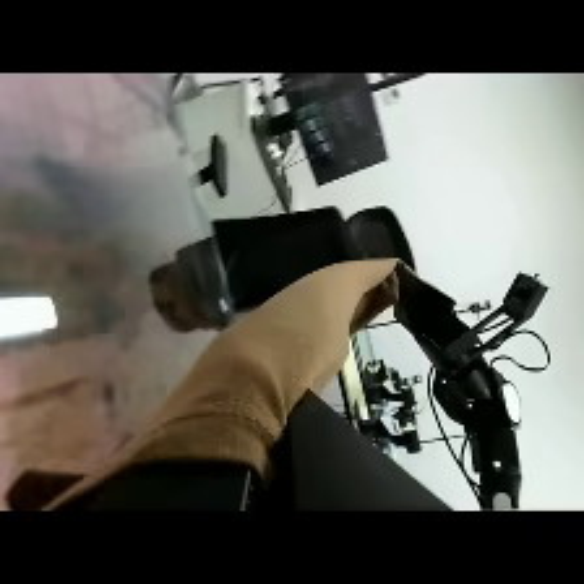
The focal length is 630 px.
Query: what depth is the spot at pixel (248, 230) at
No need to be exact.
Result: 202 cm
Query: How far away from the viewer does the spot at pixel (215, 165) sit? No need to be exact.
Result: 211 cm
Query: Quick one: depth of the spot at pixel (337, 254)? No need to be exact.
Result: 192 cm
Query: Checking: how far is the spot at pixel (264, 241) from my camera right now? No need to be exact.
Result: 198 cm
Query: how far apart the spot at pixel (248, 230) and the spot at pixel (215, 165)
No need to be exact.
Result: 28 cm
